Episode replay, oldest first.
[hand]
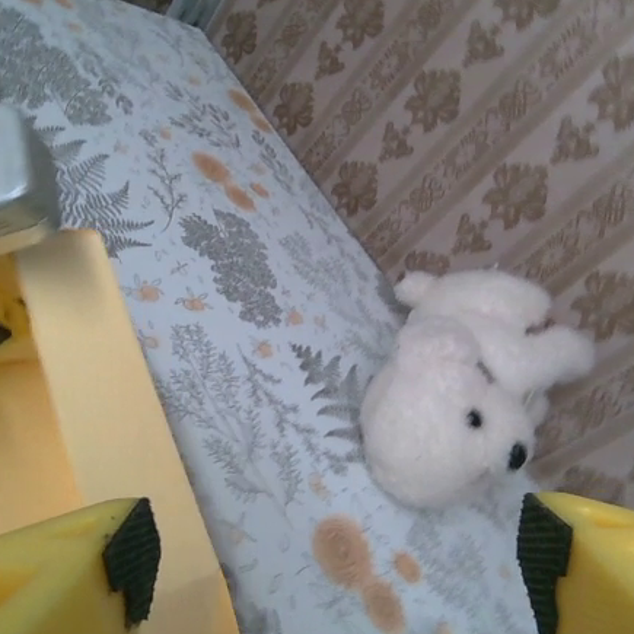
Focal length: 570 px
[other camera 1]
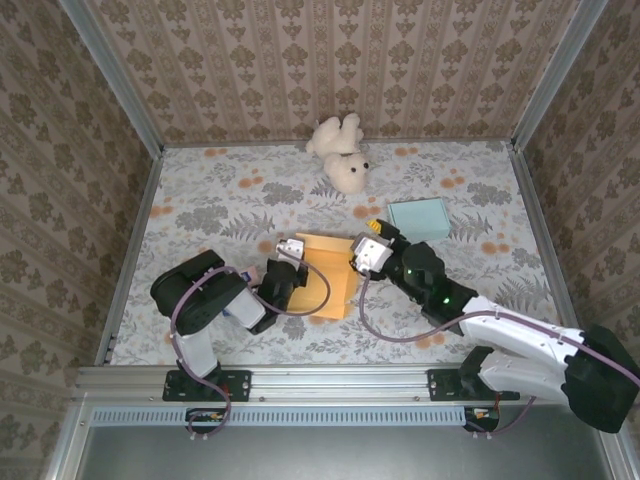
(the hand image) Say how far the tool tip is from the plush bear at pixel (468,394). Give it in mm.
314 millimetres
